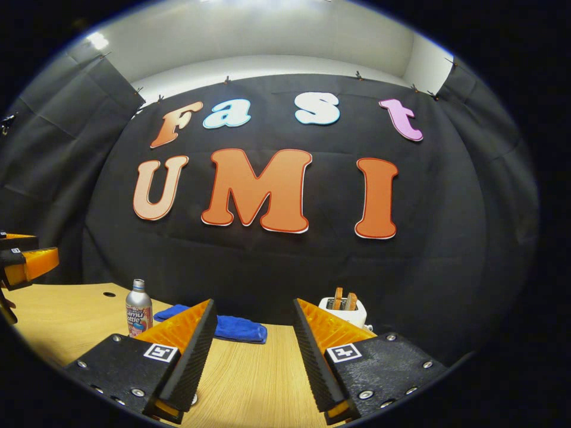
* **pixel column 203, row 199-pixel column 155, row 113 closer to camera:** pixel column 203, row 199
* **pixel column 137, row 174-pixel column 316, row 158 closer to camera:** pixel column 316, row 158
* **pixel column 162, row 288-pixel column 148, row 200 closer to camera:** pixel column 162, row 288
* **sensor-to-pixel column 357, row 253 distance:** 53.6 centimeters
